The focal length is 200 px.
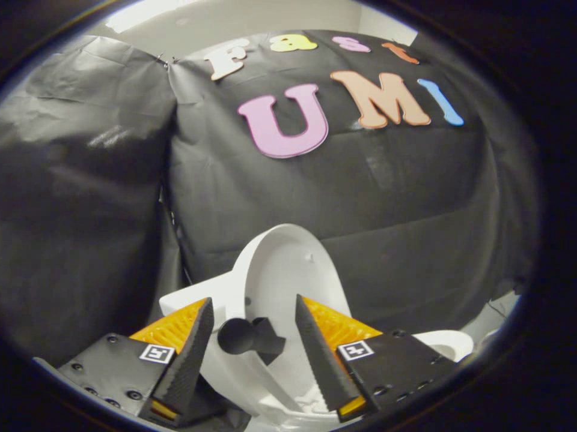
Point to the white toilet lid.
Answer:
(282, 270)

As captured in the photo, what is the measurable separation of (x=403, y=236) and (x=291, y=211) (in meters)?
0.372

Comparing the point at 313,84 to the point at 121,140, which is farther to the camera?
the point at 313,84

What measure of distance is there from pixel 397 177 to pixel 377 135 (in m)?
0.166

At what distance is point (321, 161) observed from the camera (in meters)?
0.587

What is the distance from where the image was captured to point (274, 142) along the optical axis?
2.008ft

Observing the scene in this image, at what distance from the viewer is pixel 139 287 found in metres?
0.378

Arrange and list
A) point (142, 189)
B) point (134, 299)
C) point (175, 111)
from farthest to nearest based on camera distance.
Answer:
1. point (175, 111)
2. point (142, 189)
3. point (134, 299)

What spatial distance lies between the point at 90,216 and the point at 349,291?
77.1cm

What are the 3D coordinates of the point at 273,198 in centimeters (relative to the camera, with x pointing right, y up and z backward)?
(-4.7, 6.4, -61.4)

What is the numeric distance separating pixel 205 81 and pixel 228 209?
27.86 inches

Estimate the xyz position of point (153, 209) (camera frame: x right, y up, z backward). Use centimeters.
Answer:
(-43.2, 3.1, -53.0)

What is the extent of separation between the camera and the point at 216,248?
632mm

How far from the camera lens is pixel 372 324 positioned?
21.85 inches

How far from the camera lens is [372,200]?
0.565 metres

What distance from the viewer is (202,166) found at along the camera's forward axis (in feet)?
2.103

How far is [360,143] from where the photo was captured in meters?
0.560

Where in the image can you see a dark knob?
(243, 336)

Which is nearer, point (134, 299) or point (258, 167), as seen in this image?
point (134, 299)
